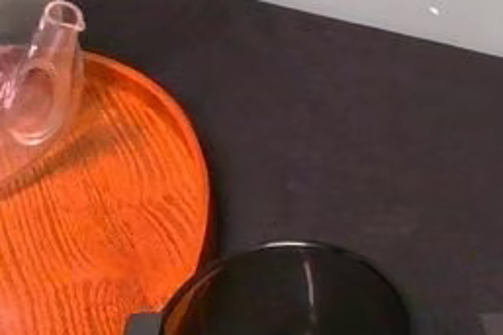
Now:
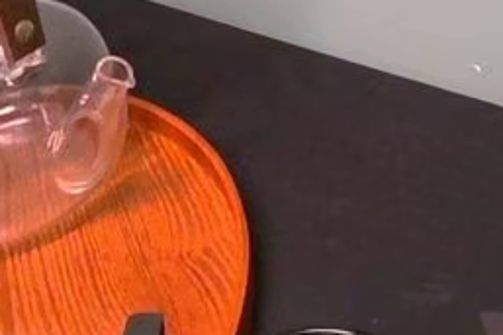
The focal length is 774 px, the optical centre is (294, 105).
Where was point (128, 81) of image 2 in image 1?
[77, 24]
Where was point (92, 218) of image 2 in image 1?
[52, 172]
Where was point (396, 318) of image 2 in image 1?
[357, 250]
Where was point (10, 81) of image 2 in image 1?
out of view
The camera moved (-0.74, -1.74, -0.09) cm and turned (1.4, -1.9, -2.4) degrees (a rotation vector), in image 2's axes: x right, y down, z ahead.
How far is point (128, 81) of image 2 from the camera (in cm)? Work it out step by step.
Match in image 1: (77, 24)
Lens distortion: small
With the camera's turn undone = (77, 24) rotated by (-1.4, 1.9, 2.4) degrees = (108, 35)
Disparity in y = 35 - 81 = -46 px
Pixels from centre = 35 - 105 = -70 px
Depth = (focal length * move down - pixels from centre * move ahead) / disparity = (774 * (-1.74) - (-70) * (-0.09)) / (-46) = (-1346.76 - 6.3) / (-46) = -1353.06 / (-46) = 29.4 cm
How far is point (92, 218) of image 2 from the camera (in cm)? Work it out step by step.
Match in image 1: (52, 172)
Lens distortion: small
With the camera's turn undone = (52, 172) rotated by (-1.4, 1.9, 2.4) degrees = (76, 181)
Disparity in y = 181 - 218 = -37 px
Pixels from centre = 181 - 105 = 76 px
Depth = (focal length * move down - pixels from centre * move ahead) / disparity = (774 * (-1.74) - 76 * (-0.09)) / (-37) = (-1346.76 - (-6.84)) / (-37) = -1339.92 / (-37) = 36.2 cm
